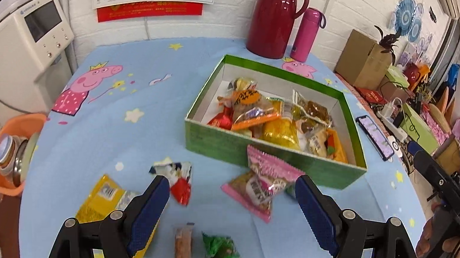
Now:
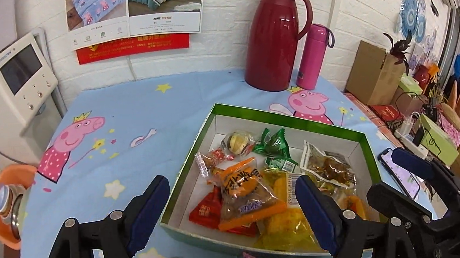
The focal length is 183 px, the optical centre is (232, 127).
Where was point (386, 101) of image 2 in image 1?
[371, 86]
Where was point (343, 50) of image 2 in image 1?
[335, 35]
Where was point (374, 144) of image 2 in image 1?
[353, 110]
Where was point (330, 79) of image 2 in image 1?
[322, 59]
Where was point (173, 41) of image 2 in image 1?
[188, 8]
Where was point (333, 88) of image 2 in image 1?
[323, 65]
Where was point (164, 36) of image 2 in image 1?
[181, 4]
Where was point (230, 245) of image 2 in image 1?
[240, 135]
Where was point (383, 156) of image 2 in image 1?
[360, 119]
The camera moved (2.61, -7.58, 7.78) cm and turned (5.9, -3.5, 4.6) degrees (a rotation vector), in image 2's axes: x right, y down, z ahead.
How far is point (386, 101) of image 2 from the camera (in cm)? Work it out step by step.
Match in image 1: (371, 86)
Lens distortion: too large to triangulate
Estimated depth ≈ 64.2 cm
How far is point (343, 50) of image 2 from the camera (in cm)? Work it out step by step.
Match in image 1: (335, 35)
Lens distortion: too large to triangulate
Estimated depth ≈ 60.0 cm
